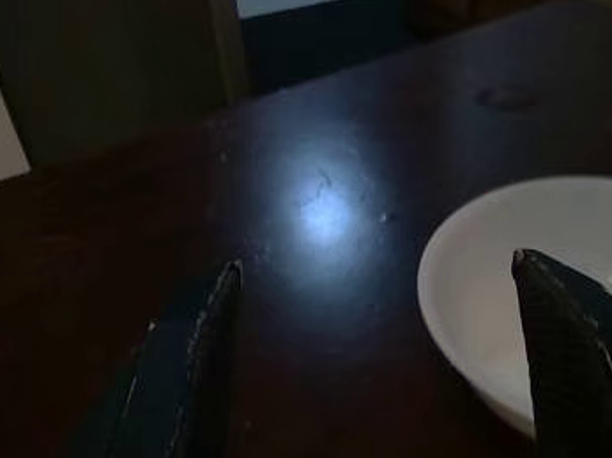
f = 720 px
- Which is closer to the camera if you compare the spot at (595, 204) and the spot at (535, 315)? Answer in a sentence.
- Of the spot at (595, 204) and the spot at (535, 315), the lower depth value goes to the spot at (535, 315).
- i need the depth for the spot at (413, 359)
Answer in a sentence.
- In this image, the depth of the spot at (413, 359) is roughly 13in.
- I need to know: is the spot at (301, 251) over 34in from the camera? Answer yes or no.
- No.
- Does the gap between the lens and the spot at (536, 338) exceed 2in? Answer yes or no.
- Yes.
